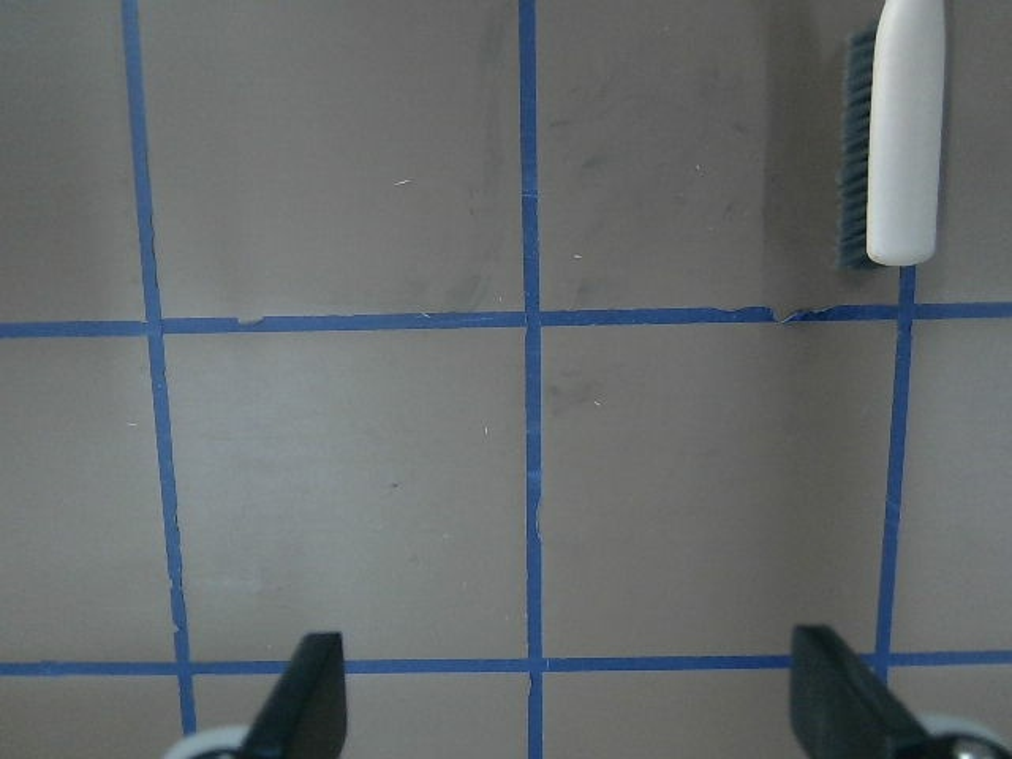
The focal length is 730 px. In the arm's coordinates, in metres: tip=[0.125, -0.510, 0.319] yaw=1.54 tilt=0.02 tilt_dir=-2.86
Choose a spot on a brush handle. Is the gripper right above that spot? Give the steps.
Brush handle: pixel (908, 78)
Spot straight below the gripper: (535, 428)
Offset right in the picture ≈ 0.202 m
Offset up in the picture ≈ 0.195 m
Picture right, in the arm's axes = (cos(yaw), sin(yaw)) = (cos(1.54), sin(1.54)) = (0.031, 1.000)
Picture up, in the arm's axes = (-sin(yaw), cos(yaw)) = (-1.000, 0.031)
Move = offset right × picture right + offset up × picture up = 0.202 × (0.031, 1.000) + 0.195 × (-1.000, 0.031) = (-0.189, 0.208) m
Goal = tip + move = (0.125, -0.510) + (-0.189, 0.208) = (-0.064, -0.302) m
Length of the move = √((-0.189)² + 0.208²) = 0.281 m
Lined up (within 0.02 m)? 0.281 ≥ 0.02, so no
